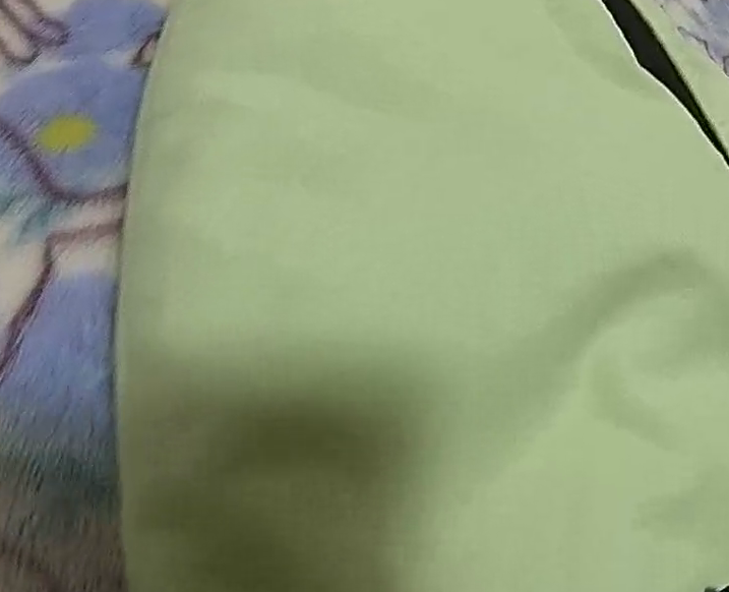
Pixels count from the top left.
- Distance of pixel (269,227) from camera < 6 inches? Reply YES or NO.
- YES
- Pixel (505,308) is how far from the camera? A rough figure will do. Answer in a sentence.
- Seen from the camera, pixel (505,308) lies at a depth of 4 inches.
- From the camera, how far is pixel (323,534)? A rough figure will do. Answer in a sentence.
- From the look of it, pixel (323,534) is 3 inches from the camera.
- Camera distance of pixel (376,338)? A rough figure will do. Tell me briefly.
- In camera coordinates, pixel (376,338) has a depth of 3 inches.
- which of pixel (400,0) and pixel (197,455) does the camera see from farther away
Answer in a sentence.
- From the camera's viewpoint, the farther of pixel (400,0) and pixel (197,455) is pixel (400,0).
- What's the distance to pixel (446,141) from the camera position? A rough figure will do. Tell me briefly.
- Looking through the camera, pixel (446,141) is about 4 inches away.
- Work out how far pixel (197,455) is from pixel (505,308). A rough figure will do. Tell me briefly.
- Pixel (197,455) and pixel (505,308) are 2 inches apart.
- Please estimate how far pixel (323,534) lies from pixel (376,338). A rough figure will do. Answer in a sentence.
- Measured point to point, pixel (323,534) and pixel (376,338) are 1 inch apart.
